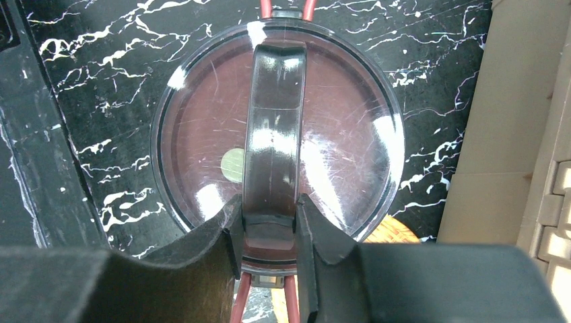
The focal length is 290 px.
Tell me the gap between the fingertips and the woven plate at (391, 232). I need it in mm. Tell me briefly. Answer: The woven plate at (391, 232) is 221 mm away.
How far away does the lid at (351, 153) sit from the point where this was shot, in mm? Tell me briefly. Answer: Somewhere near 160 mm.
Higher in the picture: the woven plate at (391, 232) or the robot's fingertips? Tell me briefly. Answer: The robot's fingertips are higher in the picture.
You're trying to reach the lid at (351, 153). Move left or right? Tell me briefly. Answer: Right, that's it.
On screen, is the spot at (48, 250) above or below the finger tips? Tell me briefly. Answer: The spot at (48, 250) appears below the finger tips in the camera image.
